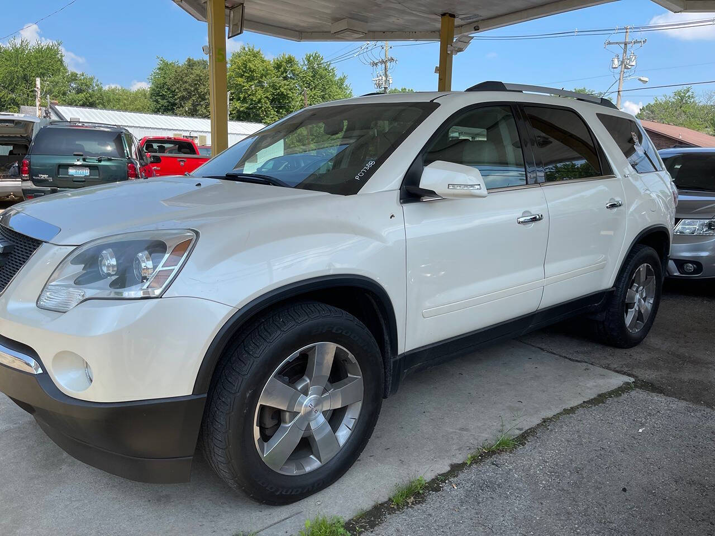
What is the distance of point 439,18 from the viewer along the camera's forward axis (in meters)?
12.1

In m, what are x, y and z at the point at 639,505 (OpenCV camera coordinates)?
(1.23, 1.03, 2.50)

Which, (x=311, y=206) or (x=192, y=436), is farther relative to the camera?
(x=311, y=206)

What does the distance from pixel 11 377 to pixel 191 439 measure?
2.41 feet

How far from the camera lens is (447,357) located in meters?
3.04

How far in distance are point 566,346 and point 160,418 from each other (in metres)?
3.51

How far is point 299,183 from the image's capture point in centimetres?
284

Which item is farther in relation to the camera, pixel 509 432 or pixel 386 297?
pixel 509 432

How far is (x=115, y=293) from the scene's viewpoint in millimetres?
1988

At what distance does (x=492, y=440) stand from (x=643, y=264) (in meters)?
2.19

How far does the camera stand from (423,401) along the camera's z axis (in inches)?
138

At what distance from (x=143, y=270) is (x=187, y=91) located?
83082 millimetres

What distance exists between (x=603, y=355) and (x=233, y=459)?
325 centimetres

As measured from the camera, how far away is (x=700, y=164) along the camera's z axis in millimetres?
7180

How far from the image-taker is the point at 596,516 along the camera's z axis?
2.42 metres

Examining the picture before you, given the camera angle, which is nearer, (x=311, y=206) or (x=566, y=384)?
(x=311, y=206)

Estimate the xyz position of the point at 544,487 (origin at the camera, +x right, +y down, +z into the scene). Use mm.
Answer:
(851, 999, 2615)

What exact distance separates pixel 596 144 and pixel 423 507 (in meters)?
2.76

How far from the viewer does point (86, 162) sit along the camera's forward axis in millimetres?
8938

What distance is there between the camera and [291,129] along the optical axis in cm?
359

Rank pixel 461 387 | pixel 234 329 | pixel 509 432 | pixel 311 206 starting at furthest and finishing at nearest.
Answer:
pixel 461 387
pixel 509 432
pixel 311 206
pixel 234 329

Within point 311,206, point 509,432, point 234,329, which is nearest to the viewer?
point 234,329

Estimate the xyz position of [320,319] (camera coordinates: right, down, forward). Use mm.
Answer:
(-149, 210, 2330)
